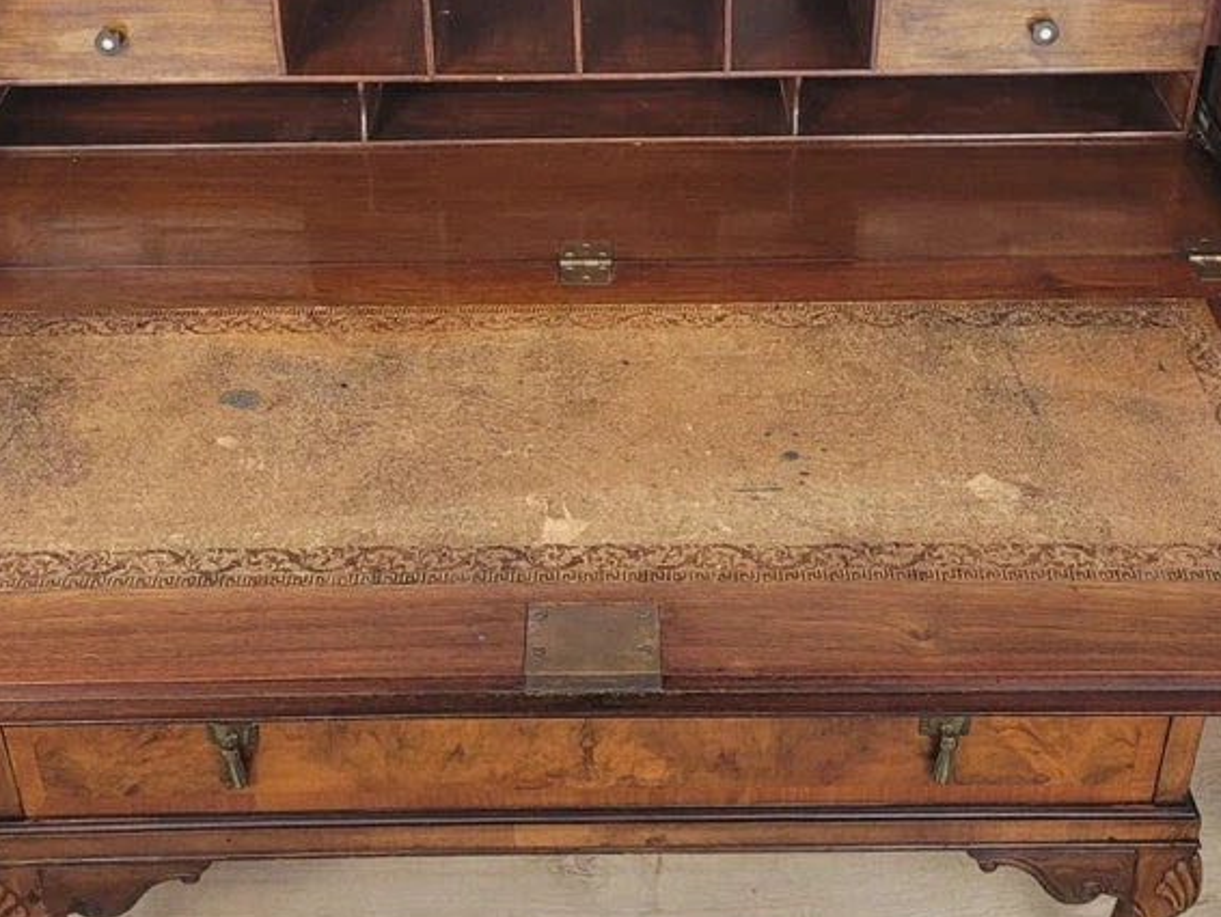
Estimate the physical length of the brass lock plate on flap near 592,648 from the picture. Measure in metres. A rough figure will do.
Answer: About 0.07 m, I think.
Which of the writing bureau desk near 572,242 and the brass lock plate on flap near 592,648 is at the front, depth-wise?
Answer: The brass lock plate on flap, it seems.
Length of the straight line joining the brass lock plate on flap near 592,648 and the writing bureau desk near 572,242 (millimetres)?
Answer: About 363 mm apart.
